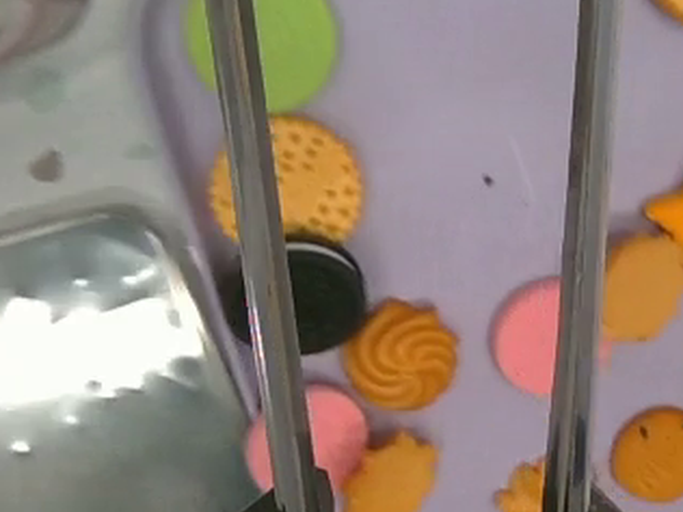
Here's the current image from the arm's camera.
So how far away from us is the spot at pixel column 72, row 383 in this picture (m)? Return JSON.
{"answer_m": 0.304}
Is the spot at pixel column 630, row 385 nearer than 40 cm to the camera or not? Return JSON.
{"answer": true}
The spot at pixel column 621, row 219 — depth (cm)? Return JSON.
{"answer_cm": 29.2}
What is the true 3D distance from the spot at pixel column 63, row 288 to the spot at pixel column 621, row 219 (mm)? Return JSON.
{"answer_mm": 190}
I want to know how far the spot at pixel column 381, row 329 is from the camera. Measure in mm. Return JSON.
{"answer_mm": 292}
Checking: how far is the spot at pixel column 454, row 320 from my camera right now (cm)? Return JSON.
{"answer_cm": 30.1}
